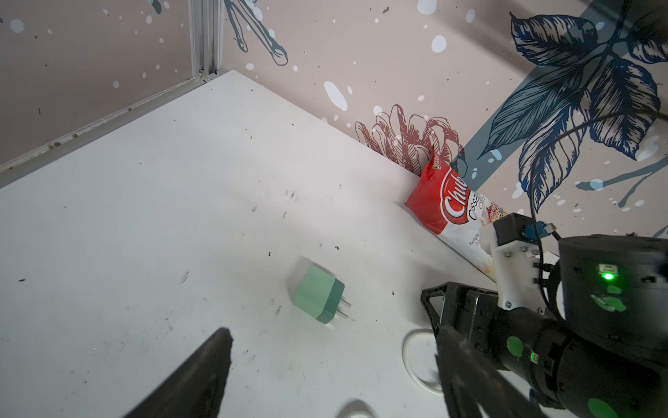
the teal plug left-right relation to gripper	left
end effector approach distance the teal plug	122 mm
